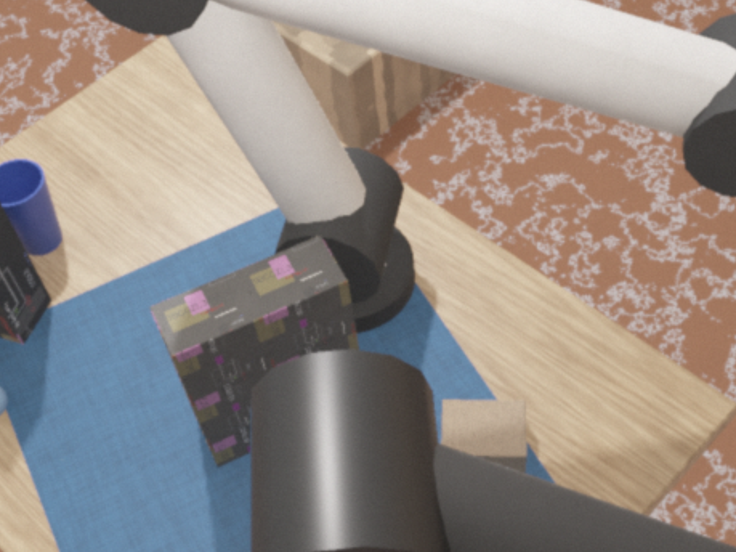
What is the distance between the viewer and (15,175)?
4.108 ft

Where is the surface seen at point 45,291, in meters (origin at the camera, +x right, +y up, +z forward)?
(-0.346, -0.017, 1.223)

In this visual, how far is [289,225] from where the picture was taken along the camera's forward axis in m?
1.103

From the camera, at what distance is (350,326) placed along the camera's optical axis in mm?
1024

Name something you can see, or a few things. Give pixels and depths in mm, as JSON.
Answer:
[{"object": "box", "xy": [486, 429], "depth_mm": 1060}, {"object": "cup", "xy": [31, 211], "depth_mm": 1218}]

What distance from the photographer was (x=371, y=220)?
43.26 inches

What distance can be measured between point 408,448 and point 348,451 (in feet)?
0.115

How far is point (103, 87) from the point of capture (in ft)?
4.738

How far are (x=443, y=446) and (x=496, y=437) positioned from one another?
0.417 m

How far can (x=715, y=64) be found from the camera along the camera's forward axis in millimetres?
916

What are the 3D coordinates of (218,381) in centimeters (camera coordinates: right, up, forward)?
(-13.1, -9.3, 99.4)

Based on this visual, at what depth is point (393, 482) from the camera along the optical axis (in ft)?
1.924

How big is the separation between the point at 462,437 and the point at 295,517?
49.8cm

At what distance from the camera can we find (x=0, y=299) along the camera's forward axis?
114.8 cm
